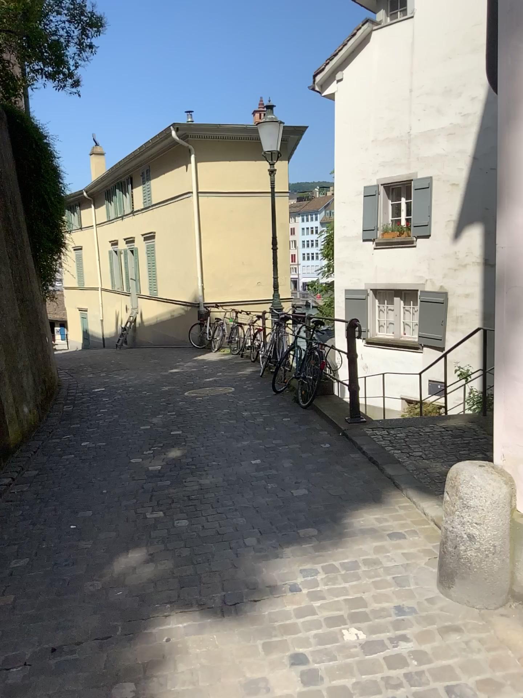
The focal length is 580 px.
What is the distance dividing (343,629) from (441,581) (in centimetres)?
50

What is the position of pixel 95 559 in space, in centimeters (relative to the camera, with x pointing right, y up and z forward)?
(-88, -111, 305)

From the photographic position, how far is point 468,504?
2.33 meters

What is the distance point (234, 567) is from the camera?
9.29ft

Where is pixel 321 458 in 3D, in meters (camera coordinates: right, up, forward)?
(0.45, -0.86, 4.48)

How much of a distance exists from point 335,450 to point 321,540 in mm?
1650

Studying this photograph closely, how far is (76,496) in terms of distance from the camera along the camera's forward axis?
13.3 feet

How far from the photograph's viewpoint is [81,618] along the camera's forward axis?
2500mm

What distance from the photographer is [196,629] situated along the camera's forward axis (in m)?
2.35

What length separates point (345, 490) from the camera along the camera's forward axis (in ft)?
12.2

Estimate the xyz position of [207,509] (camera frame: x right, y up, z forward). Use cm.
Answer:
(-34, -101, 361)

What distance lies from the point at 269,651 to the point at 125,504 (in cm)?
189

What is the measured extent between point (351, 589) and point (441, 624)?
42 cm

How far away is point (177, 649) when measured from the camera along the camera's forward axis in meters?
2.24

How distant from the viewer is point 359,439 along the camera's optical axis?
484 centimetres

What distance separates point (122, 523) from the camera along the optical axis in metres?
3.49
